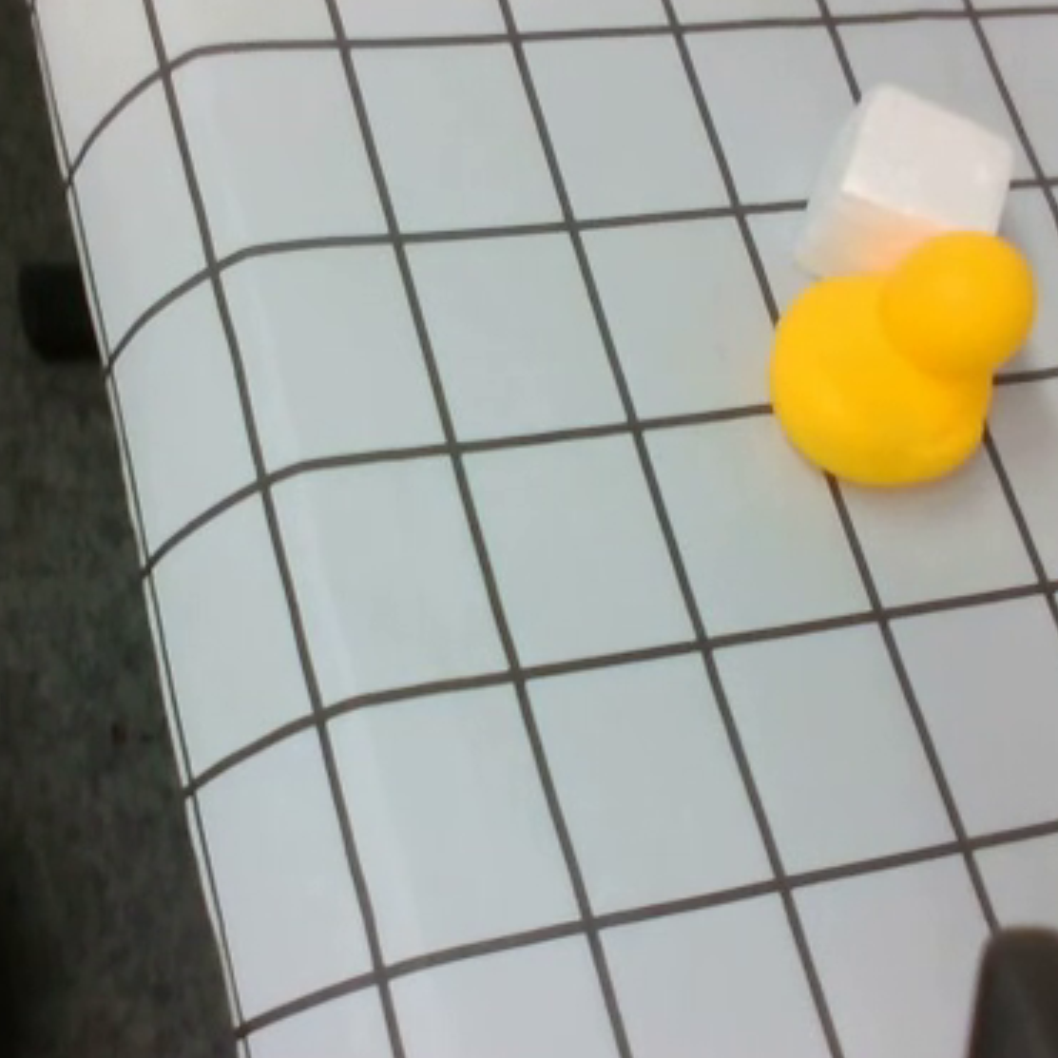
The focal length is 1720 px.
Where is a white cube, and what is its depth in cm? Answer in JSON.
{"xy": [913, 172], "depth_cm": 37.0}
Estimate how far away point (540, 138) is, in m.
0.403
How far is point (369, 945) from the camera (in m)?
0.326
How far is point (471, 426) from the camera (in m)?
0.369
